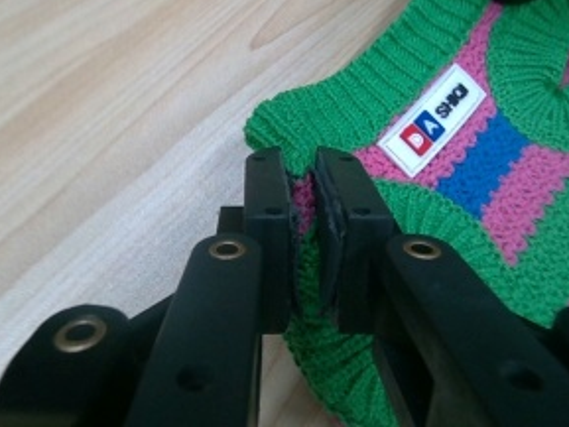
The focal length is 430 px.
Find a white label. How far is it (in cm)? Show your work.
Pixel: (432, 121)
Opposite edges: (415, 102), (450, 137)
Apparent size = √((450 − 415)² + (137 − 102)²) = 49 px
Real size ≈ 1.4 cm
Depth = focal length × real size ÷ apparent size = 430 × 1.4 ÷ 49 = 12.3 cm
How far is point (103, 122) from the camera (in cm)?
14.1
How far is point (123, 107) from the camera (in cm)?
14.4
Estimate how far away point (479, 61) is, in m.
0.13
